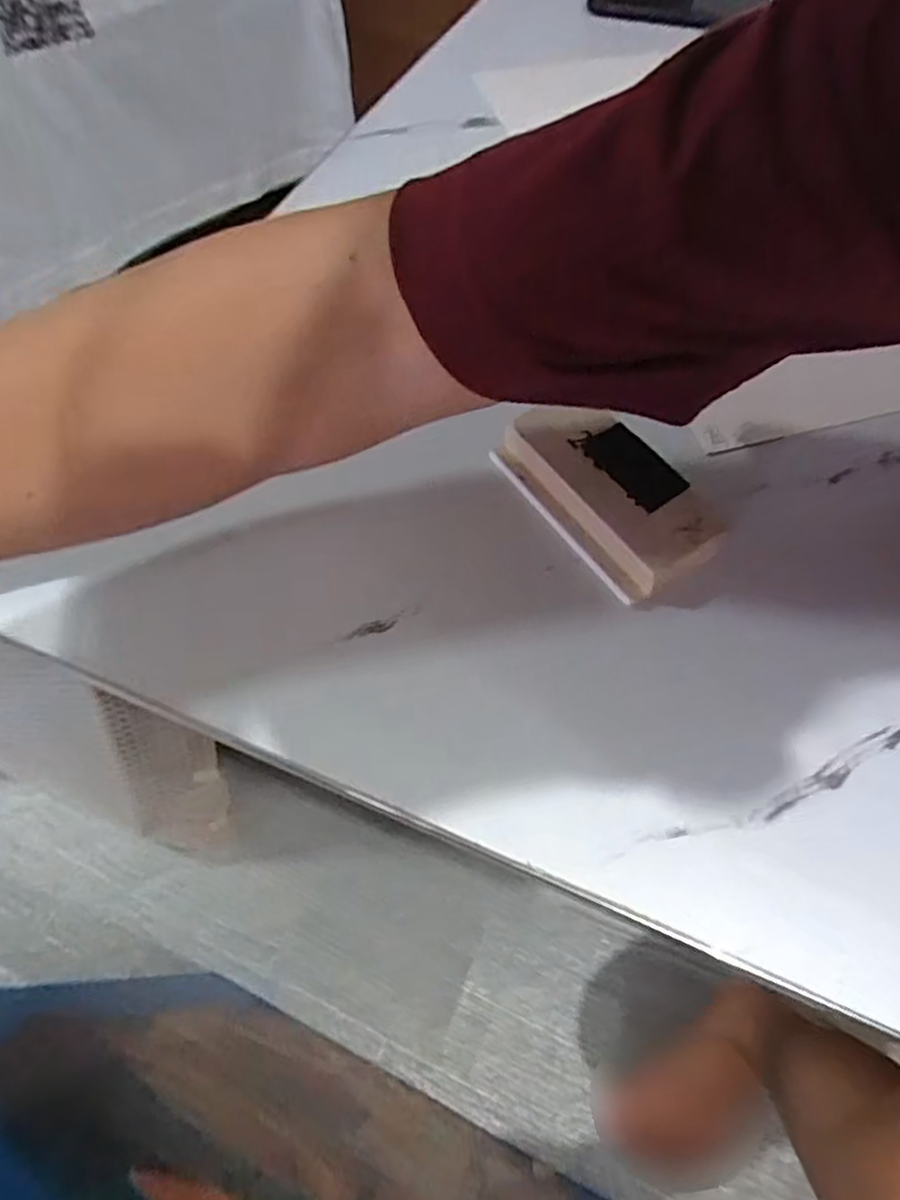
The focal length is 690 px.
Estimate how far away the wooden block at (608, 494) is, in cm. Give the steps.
Edges: (529, 409), (687, 574)
True size ≈ 10.2 cm
Apparent size = √((687 - 529)² + (574 - 409)²) = 228 px
Distance from the camera = focal length × true size / apparent size = 690 × 10.2 / 228 = 30.9 cm
